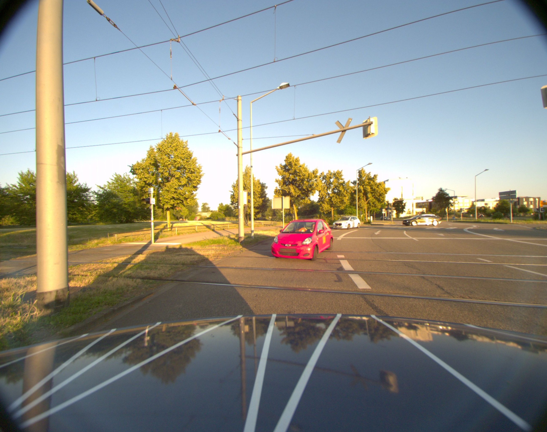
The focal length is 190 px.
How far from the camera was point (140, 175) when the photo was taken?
15.5m

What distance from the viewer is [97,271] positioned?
21.1ft

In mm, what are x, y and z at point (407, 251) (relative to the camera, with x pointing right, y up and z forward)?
(5897, -1475, 8504)

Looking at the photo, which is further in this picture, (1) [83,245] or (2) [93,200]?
(2) [93,200]

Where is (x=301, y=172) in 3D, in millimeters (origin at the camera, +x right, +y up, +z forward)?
(3098, 5252, 22212)

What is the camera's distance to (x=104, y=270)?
21.8ft

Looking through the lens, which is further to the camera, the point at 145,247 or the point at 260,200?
the point at 260,200

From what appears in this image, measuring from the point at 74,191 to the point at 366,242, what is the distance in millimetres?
47125

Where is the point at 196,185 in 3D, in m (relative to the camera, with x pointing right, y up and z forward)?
(-7.59, 3.17, 18.62)

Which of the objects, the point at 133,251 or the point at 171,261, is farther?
the point at 133,251

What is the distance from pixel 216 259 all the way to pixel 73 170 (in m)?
44.7

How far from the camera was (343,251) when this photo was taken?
8.79 m

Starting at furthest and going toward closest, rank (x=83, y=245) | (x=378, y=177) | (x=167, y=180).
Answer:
(x=378, y=177) → (x=167, y=180) → (x=83, y=245)

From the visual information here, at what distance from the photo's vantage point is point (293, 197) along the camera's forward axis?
22.7m

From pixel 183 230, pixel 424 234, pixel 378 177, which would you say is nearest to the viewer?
pixel 424 234

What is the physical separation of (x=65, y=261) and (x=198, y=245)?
5409 mm

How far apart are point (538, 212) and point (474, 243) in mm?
56694

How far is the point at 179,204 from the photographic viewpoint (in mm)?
19852

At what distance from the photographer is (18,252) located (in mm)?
10763

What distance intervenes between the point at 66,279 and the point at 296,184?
66.4ft

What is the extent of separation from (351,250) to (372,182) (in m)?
30.2

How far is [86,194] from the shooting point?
36.9 metres

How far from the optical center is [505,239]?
11.2 m
